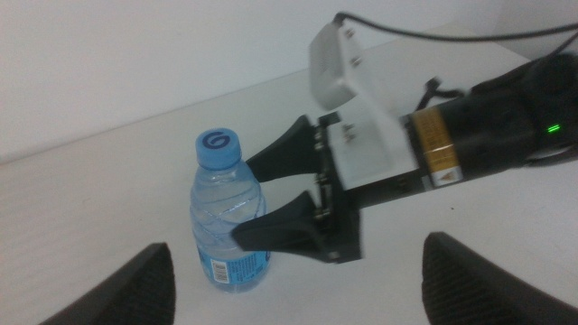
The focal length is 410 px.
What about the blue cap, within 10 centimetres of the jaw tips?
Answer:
no
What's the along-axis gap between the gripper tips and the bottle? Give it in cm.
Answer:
17.7
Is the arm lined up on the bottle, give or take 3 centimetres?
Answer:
no
